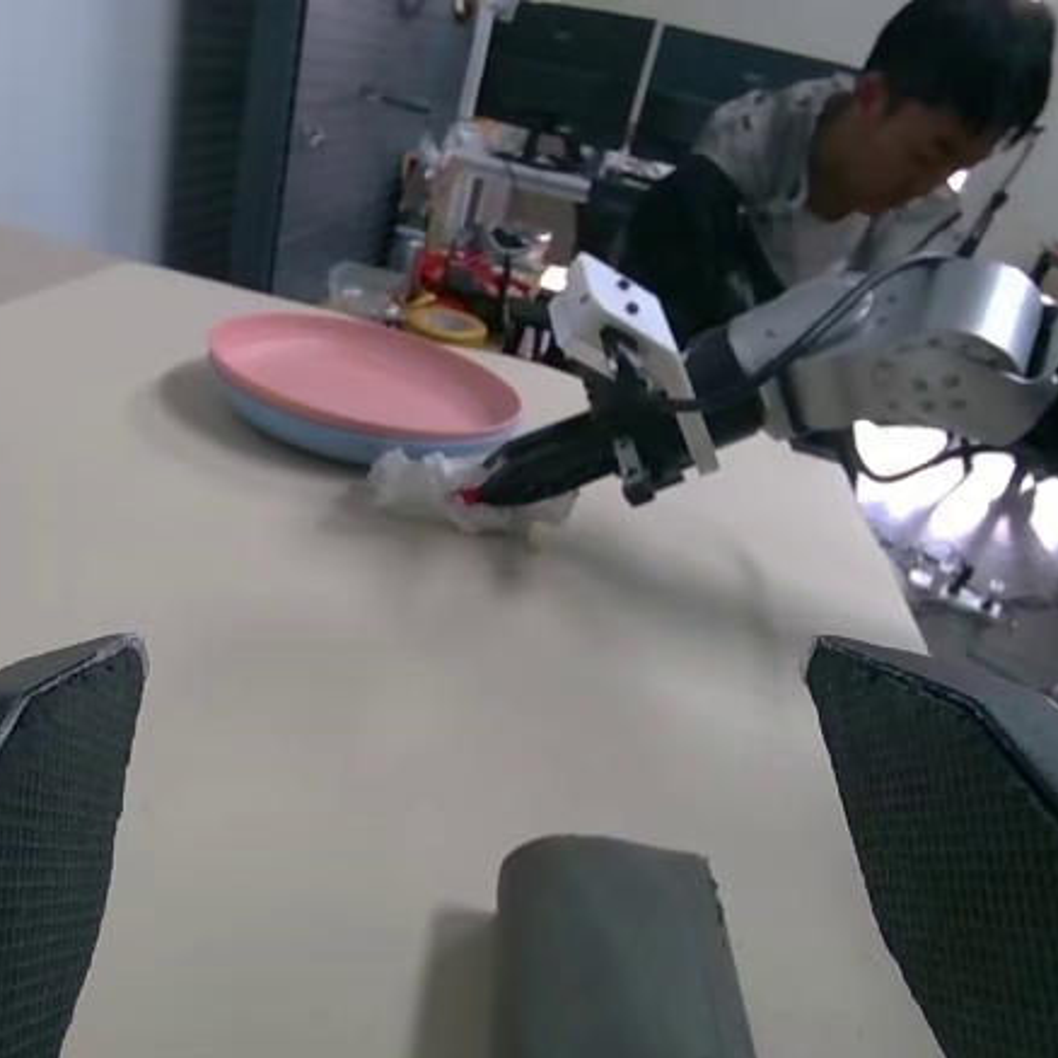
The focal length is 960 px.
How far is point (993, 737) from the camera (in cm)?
7.2
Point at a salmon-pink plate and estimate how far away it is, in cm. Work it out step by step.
Location: (341, 373)
Endpoints: (211, 338), (517, 418)
Apparent size = sqrt((517 - 211)^2 + (418 - 338)^2) = 316 px
Actual size ≈ 19.4 cm
Depth = focal length * actual size / apparent size = 960 * 19.4 / 316 = 58.9 cm
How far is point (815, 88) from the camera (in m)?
1.16
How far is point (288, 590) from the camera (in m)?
0.40
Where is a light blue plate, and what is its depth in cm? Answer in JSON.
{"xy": [324, 440], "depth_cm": 51.1}
